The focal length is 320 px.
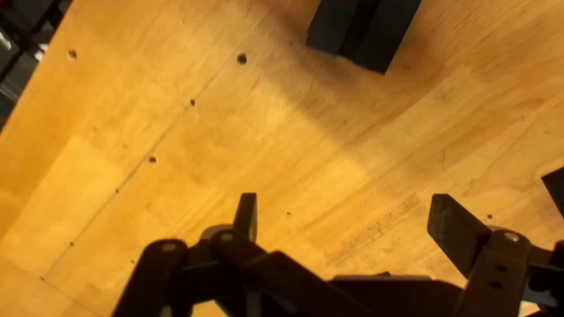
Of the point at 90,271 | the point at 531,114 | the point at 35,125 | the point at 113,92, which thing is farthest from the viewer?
the point at 90,271

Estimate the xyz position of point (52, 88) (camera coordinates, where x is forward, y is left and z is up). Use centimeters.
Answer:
(34.8, 24.9, 7.7)

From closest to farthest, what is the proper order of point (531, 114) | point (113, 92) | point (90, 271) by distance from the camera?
point (531, 114)
point (113, 92)
point (90, 271)

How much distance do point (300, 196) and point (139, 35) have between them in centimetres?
23.1

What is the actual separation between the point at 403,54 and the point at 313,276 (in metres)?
0.255

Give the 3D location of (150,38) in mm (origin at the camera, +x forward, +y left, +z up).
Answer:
(310, 128, 117)

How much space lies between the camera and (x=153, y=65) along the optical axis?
0.321 m

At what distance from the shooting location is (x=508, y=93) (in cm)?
28.7

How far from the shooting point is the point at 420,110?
30.4 cm

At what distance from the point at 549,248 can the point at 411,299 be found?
35.7 centimetres

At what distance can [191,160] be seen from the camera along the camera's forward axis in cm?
36.2

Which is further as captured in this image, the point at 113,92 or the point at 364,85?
the point at 113,92

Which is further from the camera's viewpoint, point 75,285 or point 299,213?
point 75,285

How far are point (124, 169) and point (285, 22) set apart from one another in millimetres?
249

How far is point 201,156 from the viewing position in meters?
0.358

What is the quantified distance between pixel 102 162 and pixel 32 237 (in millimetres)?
187

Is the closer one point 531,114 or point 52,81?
point 531,114

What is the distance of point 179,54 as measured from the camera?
313mm

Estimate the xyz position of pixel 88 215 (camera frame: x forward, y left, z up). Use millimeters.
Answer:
(418, 252, -72)

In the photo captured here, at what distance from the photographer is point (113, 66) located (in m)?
0.327

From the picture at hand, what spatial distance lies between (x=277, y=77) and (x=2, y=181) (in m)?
0.386

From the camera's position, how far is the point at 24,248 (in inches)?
18.26

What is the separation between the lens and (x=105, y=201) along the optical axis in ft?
1.328
